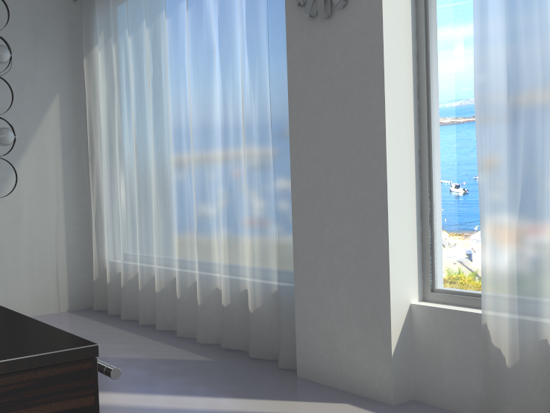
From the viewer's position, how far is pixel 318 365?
12.3 feet

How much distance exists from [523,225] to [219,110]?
236cm

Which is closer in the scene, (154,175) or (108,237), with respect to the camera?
(154,175)

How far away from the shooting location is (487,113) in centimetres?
296

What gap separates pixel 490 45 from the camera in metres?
2.94

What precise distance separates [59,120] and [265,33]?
303cm

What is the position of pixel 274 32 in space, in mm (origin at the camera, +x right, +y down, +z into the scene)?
(-6, -1055, 4045)

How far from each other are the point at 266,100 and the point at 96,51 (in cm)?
269

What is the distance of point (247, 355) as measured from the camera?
445cm

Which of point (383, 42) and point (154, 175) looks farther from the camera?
point (154, 175)

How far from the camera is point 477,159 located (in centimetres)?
302

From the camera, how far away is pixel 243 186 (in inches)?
176

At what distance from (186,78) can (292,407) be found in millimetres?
2691

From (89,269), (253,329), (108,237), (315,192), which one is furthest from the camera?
(89,269)

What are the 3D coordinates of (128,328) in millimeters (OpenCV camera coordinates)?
(-1233, 1025, 5526)

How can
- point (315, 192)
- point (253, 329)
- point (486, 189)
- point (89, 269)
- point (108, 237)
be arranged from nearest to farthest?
1. point (486, 189)
2. point (315, 192)
3. point (253, 329)
4. point (108, 237)
5. point (89, 269)

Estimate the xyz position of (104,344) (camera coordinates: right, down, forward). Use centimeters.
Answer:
(-129, 104, 493)

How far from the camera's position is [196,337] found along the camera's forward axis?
16.4 ft

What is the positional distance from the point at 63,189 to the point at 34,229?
1.58 ft

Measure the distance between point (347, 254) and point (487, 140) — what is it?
0.97 m

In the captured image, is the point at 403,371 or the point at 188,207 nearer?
the point at 403,371

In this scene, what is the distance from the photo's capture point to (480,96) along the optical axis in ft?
9.78

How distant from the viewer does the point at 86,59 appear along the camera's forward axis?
6.29 m
